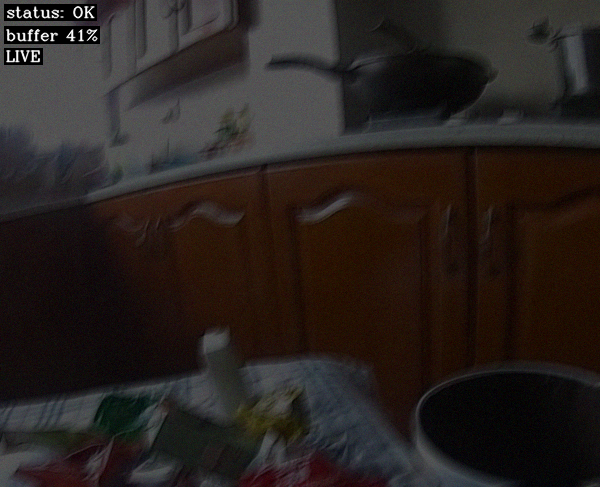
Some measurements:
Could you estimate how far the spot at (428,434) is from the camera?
368 millimetres

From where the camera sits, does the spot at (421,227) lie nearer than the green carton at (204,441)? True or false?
false

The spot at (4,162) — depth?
1676 millimetres

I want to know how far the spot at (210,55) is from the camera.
1706 millimetres

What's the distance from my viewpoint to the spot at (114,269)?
1538 millimetres

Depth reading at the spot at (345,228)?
920 millimetres

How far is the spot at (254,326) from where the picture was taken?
1129 millimetres

